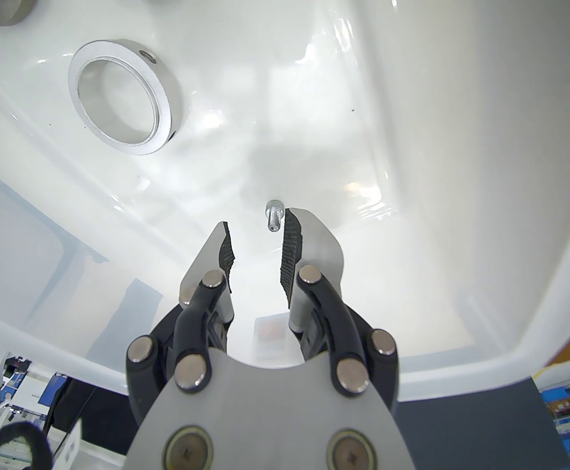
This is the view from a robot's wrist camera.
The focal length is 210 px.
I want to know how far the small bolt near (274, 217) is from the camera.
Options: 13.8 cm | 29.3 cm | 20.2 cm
13.8 cm
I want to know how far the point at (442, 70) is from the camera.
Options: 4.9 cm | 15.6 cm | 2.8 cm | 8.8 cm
8.8 cm
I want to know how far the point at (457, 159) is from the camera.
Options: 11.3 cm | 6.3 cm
11.3 cm
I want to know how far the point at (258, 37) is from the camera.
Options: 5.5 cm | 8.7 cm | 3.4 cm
8.7 cm
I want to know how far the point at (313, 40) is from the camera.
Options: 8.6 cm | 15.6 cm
8.6 cm
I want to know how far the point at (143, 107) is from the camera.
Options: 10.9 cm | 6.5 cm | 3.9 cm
10.9 cm
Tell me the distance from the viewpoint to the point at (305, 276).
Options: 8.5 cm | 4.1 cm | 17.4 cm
8.5 cm
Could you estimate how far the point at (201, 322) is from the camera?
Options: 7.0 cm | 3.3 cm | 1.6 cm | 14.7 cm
7.0 cm
